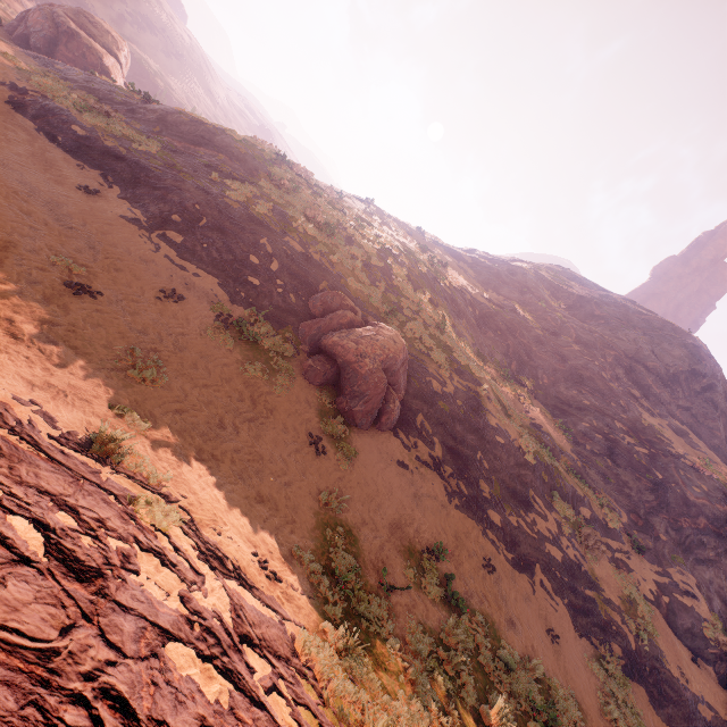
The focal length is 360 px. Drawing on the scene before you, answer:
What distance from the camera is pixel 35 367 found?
5617 millimetres

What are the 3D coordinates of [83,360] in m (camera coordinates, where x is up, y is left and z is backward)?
(0.05, 5.15, -6.69)

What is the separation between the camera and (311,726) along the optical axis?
337cm

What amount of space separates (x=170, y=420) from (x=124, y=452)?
6.56 feet

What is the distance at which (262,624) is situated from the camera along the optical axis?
13.9ft

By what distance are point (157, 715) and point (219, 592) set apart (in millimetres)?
2072

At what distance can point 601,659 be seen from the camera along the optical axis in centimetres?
1200

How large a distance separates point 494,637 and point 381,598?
4081mm

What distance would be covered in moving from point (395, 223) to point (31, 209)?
26591 mm

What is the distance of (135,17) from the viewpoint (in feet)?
214

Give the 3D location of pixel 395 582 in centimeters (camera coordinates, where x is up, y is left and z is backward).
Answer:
(-493, -73, -820)

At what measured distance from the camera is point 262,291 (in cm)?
1340

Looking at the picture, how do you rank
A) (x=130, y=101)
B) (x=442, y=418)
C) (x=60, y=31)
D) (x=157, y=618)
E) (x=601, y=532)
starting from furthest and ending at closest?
(x=60, y=31) → (x=130, y=101) → (x=601, y=532) → (x=442, y=418) → (x=157, y=618)

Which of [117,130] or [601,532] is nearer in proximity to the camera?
[117,130]

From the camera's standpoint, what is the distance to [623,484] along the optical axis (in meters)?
20.4

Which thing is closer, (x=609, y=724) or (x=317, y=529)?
(x=317, y=529)

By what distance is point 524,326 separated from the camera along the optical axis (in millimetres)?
29641

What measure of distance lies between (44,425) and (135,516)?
1735 mm

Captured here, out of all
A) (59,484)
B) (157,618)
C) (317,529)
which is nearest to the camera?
(157,618)

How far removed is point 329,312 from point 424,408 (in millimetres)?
5348

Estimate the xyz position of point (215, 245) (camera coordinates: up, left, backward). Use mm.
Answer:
(4354, 5490, -13461)

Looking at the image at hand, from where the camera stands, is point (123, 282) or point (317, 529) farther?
point (123, 282)

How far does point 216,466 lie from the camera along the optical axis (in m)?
6.99
